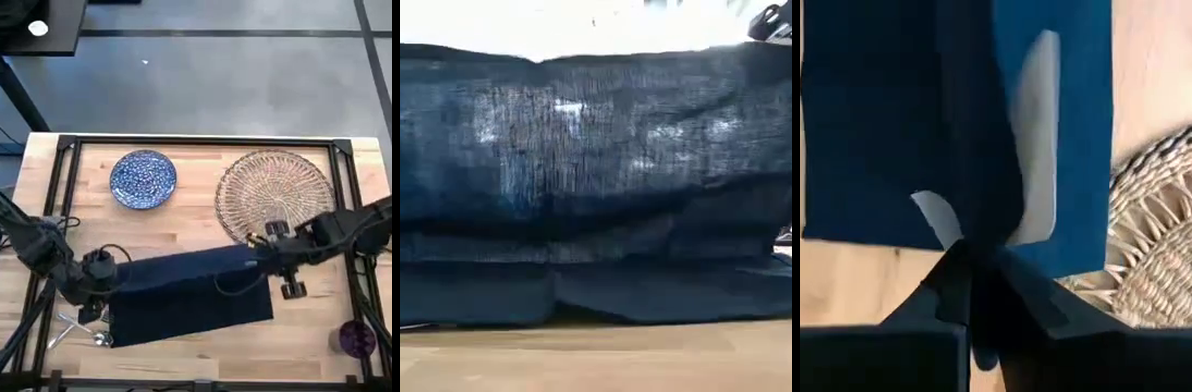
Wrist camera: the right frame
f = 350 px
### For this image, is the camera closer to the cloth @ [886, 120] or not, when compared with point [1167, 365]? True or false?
false

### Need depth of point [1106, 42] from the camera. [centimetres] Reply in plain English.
The distance from the camera to point [1106, 42] is 27.3 cm.

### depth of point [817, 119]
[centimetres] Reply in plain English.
The z-distance from the camera to point [817, 119] is 24.0 cm.

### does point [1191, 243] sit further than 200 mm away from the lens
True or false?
true

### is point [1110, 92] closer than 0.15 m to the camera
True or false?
false

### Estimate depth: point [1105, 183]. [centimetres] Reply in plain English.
The z-distance from the camera to point [1105, 183] is 27.4 cm.

